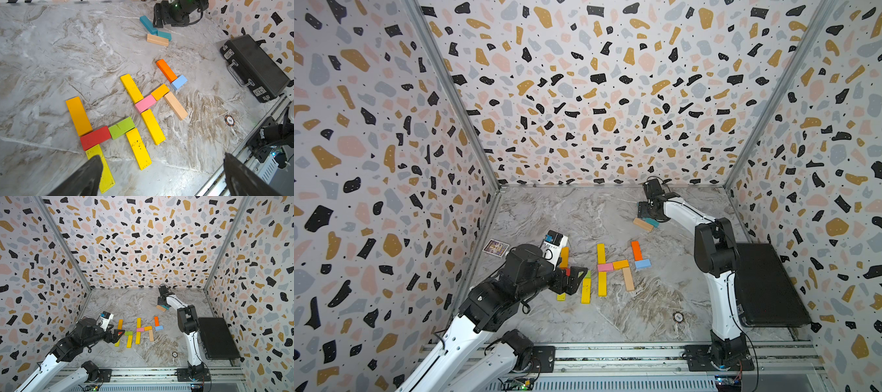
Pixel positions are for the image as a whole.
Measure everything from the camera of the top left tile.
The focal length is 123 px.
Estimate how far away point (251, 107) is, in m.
0.51
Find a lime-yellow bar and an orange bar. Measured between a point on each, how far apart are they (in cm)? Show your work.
Lime-yellow bar: pixel (107, 176), depth ≈ 26.2 cm
Orange bar: pixel (78, 115), depth ≈ 29.5 cm
Offset across the image ≈ 14.3 cm
Depth offset = 29.5 - 26.2 = 3.3 cm
Straight-line distance = √(offset across the image² + depth offset²) = √(14.3² + 3.3²) = 14.7 cm
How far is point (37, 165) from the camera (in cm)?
24.5
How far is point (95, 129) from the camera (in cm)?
30.3
